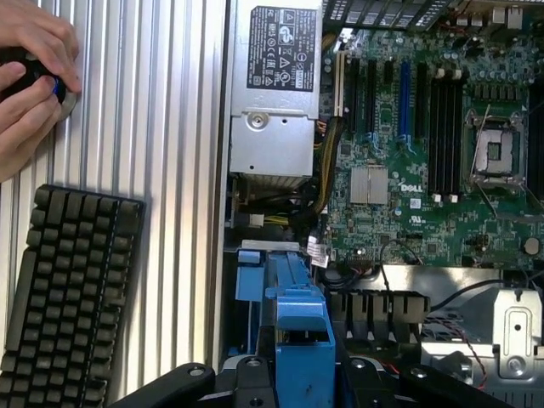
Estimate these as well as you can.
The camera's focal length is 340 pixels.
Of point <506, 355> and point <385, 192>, point <385, 192> is lower.
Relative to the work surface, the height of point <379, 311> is 10.2 centimetres.
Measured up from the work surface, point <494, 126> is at 3.3 centimetres.
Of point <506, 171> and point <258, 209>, point <258, 209> is higher.
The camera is 41.9 centimetres above the work surface.
